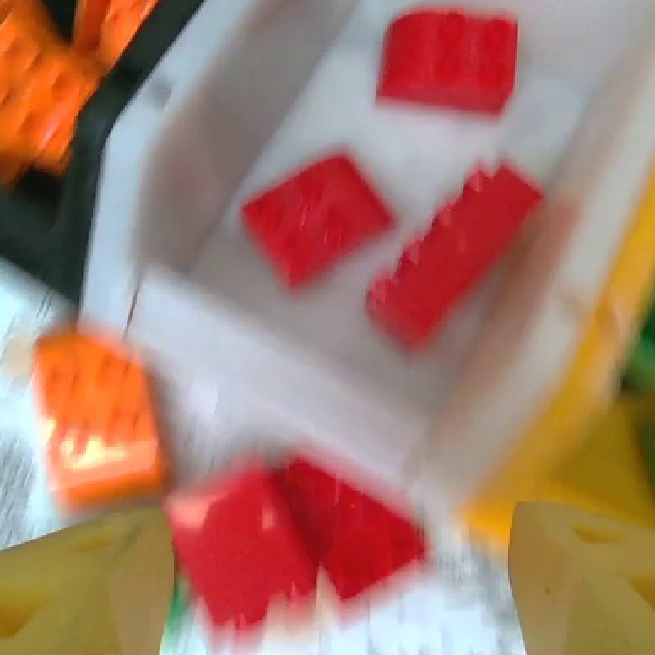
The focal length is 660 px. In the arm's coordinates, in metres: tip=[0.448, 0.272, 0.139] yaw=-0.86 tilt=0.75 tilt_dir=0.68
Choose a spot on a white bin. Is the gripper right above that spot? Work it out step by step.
White bin: pixel (210, 151)
Spot straight below the gripper: (327, 516)
Error right in the picture ≈ -0.035 m
Error up in the picture ≈ 0.104 m
Picture right, in the arm's axes = (cos(yaw), sin(yaw)) = (cos(-0.86), sin(-0.86)) = (0.652, -0.758)
Picture up, in the arm's axes = (-sin(yaw), cos(yaw)) = (0.758, 0.652)
Move = error right × picture right + error up × picture up = -0.035 × (0.652, -0.758) + 0.104 × (0.758, 0.652) = (0.056, 0.094) m
Goal = tip + move = (0.448, 0.272) + (0.056, 0.094) = (0.504, 0.366) m
Length of the move = √(0.056² + 0.094²) = 0.109 m
Lined up (within 0.02 m)? 0.109 ≥ 0.02, so no
